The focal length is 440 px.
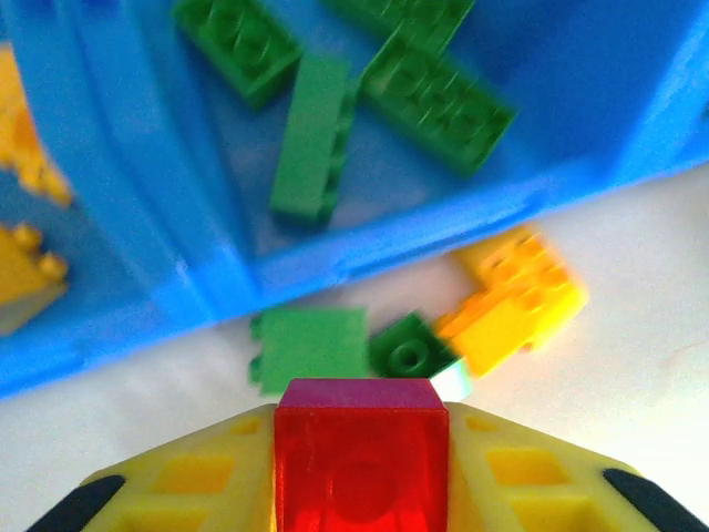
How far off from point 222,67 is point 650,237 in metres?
0.216

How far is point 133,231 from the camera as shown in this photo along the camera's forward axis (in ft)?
0.309

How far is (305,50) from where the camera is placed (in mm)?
176

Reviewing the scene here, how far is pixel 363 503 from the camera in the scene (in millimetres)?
72

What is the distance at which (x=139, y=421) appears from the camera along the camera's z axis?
177 millimetres

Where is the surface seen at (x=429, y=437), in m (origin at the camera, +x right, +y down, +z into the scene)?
(0.013, 0.029, 0.074)

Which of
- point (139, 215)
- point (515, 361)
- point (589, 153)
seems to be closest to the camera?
point (139, 215)

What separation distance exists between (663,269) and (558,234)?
5.7 centimetres

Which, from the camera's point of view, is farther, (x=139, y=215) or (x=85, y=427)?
(x=85, y=427)

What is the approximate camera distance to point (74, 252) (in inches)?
6.98

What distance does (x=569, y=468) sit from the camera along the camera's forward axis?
64 mm

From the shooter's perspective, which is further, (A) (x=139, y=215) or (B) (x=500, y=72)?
(B) (x=500, y=72)

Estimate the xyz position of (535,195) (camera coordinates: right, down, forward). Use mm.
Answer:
(62, -24, 150)

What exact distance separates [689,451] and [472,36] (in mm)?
219

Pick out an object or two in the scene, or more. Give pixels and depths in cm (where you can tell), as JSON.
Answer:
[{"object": "tray", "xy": [144, 305]}, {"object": "red brick", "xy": [361, 438], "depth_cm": 7.4}]

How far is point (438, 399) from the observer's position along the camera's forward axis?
0.080m

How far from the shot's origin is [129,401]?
178mm

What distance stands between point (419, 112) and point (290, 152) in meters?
0.060
